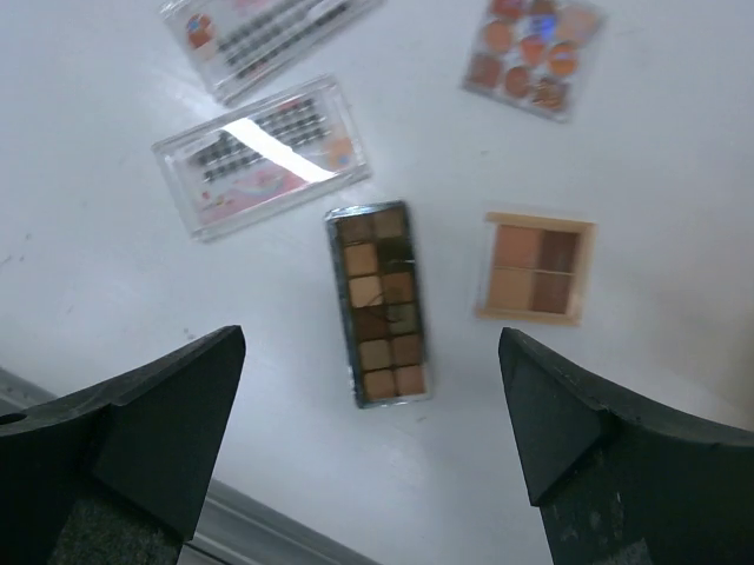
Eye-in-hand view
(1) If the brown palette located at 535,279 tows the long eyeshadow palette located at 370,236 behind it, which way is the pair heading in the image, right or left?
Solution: right
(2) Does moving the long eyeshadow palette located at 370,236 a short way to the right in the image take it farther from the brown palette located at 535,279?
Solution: no
